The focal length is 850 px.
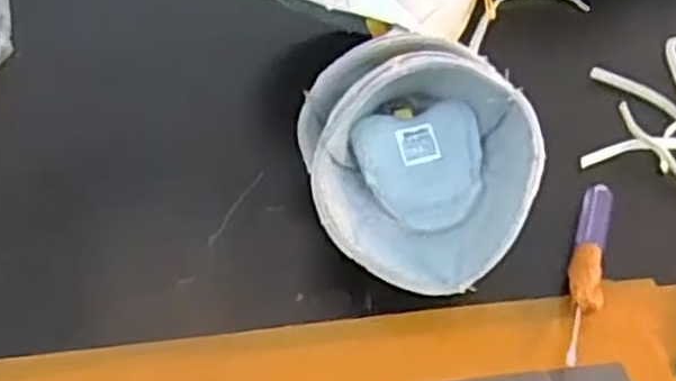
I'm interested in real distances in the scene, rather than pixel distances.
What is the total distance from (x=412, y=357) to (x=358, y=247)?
0.060 meters

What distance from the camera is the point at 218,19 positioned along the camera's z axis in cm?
67.7

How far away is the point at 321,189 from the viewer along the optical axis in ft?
1.432

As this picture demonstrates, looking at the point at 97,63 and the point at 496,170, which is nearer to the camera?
the point at 496,170

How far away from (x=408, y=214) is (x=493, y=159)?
55 millimetres

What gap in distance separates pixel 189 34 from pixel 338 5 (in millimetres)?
214

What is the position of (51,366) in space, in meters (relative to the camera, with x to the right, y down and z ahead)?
(-0.132, 0.081, 0.388)

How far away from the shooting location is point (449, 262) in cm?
43.8

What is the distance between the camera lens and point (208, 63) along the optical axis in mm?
679

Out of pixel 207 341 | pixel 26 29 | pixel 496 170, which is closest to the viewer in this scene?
pixel 207 341

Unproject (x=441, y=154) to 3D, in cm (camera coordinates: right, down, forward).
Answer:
(5.5, -1.9, 46.1)

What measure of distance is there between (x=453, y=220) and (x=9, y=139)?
0.334m

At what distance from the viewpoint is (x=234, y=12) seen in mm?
679

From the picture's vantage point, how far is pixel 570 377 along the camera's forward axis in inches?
16.41

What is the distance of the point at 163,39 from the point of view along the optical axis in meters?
0.670

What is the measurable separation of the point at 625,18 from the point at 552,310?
0.309 meters

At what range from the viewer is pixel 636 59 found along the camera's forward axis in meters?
0.615

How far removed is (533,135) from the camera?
435mm

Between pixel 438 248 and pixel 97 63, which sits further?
pixel 97 63

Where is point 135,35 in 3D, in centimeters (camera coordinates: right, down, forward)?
(-16.0, -12.2, 66.4)

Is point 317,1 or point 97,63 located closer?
point 317,1

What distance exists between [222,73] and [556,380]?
14.90 inches

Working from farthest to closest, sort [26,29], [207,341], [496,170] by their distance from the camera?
[26,29], [496,170], [207,341]
